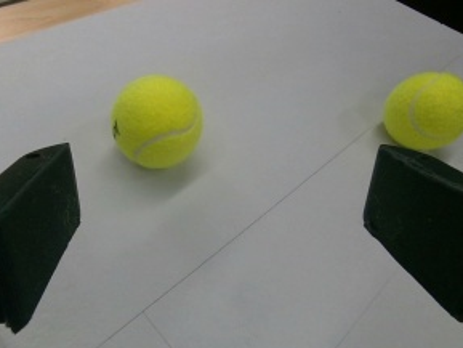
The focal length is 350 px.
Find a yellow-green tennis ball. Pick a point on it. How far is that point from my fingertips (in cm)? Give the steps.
Where the fingertips would meet: pixel (215, 177), depth: about 10.8 cm
Yellow-green tennis ball: pixel (430, 106), depth: about 27.6 cm
Forward = object depth - fingertip depth = 27.6 - 10.8 = 16.8 cm
Right of the fingertips: about 17.9 cm
Down from the fingertips: about -6.4 cm
Total distance = sqrt(forward^2 + right^2 + down^2) = sqrt(16.8^2 + 17.9^2 + (-6.4)^2) = 25.4 cm
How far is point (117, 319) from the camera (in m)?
0.20
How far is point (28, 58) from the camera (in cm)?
33.0
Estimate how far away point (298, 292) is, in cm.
22.6
